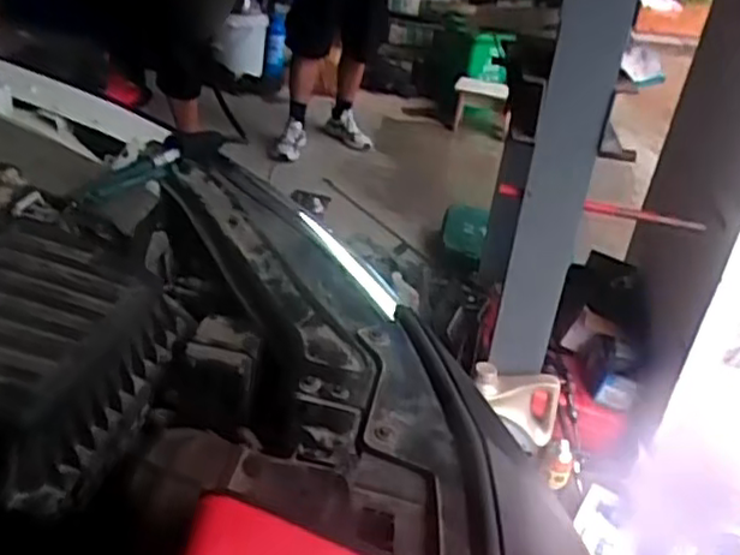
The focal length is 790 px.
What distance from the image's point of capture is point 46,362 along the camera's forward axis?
2.108ft

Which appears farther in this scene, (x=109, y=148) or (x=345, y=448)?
(x=109, y=148)

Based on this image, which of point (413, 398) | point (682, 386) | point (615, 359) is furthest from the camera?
point (615, 359)

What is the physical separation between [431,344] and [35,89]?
2.287 feet

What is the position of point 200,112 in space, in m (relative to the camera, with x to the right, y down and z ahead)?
(-0.606, -0.589, 2.801)

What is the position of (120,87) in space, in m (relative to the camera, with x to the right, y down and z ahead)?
(-0.878, -0.671, 2.765)

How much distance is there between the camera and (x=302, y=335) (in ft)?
2.920

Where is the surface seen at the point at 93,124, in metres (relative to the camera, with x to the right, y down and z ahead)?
(-0.405, -0.224, 1.148)

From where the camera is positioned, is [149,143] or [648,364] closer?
[149,143]

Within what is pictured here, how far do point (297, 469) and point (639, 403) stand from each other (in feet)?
4.625

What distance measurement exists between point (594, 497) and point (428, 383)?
0.986 meters

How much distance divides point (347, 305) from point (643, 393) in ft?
3.848

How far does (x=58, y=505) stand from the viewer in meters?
0.623

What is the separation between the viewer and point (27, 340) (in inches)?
25.45

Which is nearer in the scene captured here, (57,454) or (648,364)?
(57,454)

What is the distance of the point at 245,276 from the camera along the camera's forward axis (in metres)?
0.961

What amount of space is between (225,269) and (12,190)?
0.260m

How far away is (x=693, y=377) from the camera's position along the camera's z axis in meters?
1.701

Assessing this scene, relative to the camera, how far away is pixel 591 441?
1820 millimetres

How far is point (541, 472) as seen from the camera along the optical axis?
5.459ft

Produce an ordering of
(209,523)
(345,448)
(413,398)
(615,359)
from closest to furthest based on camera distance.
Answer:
(209,523)
(345,448)
(413,398)
(615,359)

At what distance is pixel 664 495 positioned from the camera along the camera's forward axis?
1.744m

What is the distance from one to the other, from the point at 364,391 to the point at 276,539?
0.268 meters
